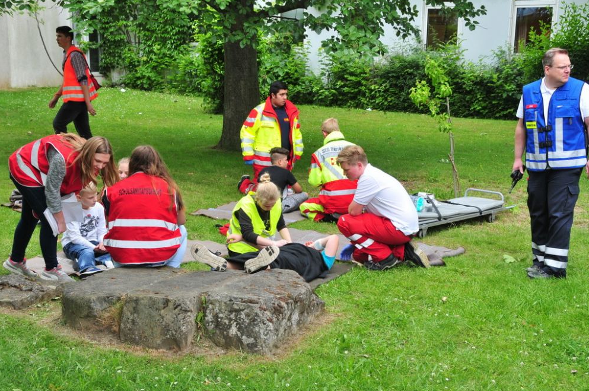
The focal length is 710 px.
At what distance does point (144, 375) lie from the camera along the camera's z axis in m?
4.19

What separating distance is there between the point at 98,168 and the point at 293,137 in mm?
4264

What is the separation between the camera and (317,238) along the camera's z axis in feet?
25.9

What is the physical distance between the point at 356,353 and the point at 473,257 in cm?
291

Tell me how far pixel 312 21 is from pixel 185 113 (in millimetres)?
9811

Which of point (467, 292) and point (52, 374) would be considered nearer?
point (52, 374)

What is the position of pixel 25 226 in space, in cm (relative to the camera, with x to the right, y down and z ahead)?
(-227, 26, 602)

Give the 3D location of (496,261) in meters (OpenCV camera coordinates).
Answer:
(1.99, 0.66, 7.05)

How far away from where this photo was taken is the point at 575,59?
17077 mm

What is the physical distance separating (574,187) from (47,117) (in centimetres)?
1308

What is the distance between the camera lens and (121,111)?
18.3 metres

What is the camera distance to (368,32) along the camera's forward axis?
982 cm

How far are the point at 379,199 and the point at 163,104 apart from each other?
14.9 meters

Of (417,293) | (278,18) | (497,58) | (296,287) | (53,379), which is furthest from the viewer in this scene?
(497,58)

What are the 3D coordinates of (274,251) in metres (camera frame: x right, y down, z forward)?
(-0.16, 0.46, 5.88)

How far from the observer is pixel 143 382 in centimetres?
411

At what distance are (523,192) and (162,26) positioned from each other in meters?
14.6

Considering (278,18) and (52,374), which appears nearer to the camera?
(52,374)

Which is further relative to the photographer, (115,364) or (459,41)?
(459,41)

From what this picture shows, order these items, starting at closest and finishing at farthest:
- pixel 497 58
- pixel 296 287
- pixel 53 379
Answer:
1. pixel 53 379
2. pixel 296 287
3. pixel 497 58

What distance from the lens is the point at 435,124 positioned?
60.6ft

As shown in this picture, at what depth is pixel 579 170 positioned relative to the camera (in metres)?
6.27

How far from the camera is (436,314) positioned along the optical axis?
17.9ft
